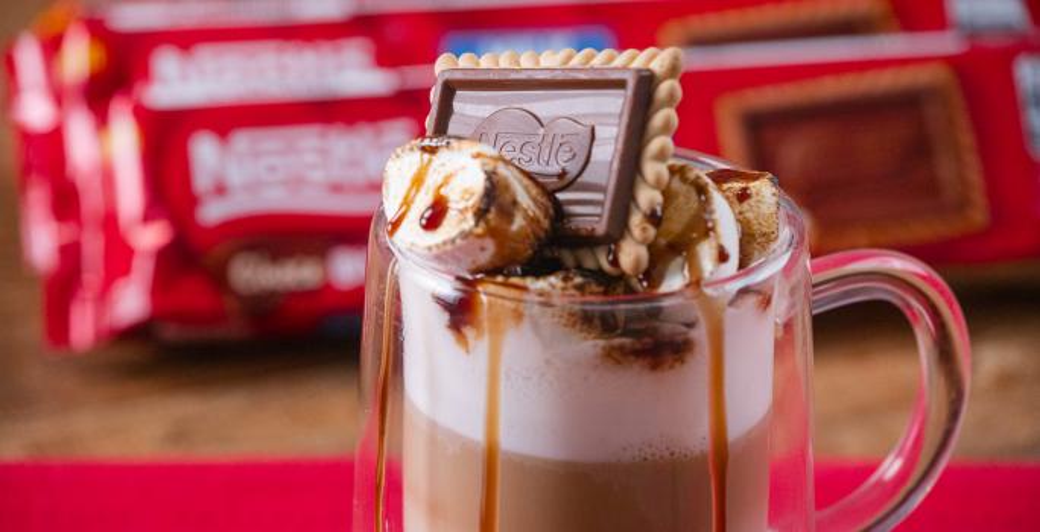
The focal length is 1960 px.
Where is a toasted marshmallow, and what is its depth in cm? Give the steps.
Position in the image: (464, 205)
Opposite edges: (383, 178), (548, 234)
Size in pixels = √((548 - 383)² + (234 - 178)²) = 174 px
True size ≈ 3.2 cm
Depth = focal length · true size / size in pixels = 1960 · 3.2 / 174 = 36.0 cm
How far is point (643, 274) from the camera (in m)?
0.370
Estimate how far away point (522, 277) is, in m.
0.365
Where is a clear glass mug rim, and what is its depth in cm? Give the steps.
Position in the image: (712, 288)
Opposite edges: (399, 260), (803, 239)
Size in pixels = √((803 - 399)² + (260 - 239)²) = 405 px
True size ≈ 7.8 cm
Depth = focal length · true size / size in pixels = 1960 · 7.8 / 405 = 37.7 cm
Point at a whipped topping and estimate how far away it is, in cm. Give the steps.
Position in the image: (580, 382)
Opposite edges: (406, 367), (771, 397)
Size in pixels = √((771 - 406)² + (397 - 367)²) = 366 px
True size ≈ 6.8 cm
Depth = focal length · true size / size in pixels = 1960 · 6.8 / 366 = 36.4 cm
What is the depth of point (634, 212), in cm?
36.8
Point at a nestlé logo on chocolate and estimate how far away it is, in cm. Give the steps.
Position in the image: (539, 145)
Opposite edges: (479, 123), (587, 161)
Size in pixels = √((587 - 479)² + (161 - 123)²) = 114 px
True size ≈ 2.2 cm
Depth = focal length · true size / size in pixels = 1960 · 2.2 / 114 = 37.8 cm
